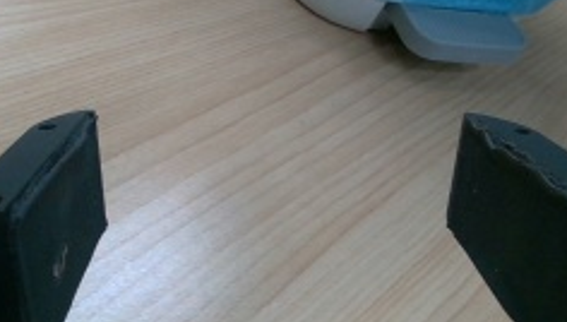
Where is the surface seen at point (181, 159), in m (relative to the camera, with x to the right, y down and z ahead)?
(-0.040, 0.000, 0.199)

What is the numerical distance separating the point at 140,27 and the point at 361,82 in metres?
0.109

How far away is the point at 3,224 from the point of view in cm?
6.8

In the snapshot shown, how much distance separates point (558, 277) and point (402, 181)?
0.493 ft

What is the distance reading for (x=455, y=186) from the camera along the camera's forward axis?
0.369 ft

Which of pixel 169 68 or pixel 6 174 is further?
pixel 169 68

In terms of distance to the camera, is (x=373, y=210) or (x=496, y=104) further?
(x=496, y=104)

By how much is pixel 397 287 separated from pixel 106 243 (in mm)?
107

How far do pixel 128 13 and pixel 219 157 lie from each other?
0.087 m

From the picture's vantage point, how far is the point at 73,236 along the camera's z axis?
0.091 metres

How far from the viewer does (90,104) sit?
20.0 centimetres

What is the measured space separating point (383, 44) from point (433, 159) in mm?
75

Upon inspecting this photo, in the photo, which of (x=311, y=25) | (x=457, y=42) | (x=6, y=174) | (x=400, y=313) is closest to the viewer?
(x=6, y=174)

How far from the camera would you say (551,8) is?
372mm

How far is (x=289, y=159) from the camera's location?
21.7 centimetres

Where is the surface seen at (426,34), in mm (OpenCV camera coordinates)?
(66, -59, 247)

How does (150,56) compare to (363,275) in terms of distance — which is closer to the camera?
(363,275)

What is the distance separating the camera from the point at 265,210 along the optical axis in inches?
7.83

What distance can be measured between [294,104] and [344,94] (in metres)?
0.029

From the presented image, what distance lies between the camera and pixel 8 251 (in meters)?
0.069

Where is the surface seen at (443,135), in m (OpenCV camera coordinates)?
(0.076, -0.012, 0.257)

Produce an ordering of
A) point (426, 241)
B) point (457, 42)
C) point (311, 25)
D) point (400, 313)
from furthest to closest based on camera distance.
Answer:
point (311, 25)
point (457, 42)
point (426, 241)
point (400, 313)

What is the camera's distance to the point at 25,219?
7.1 cm
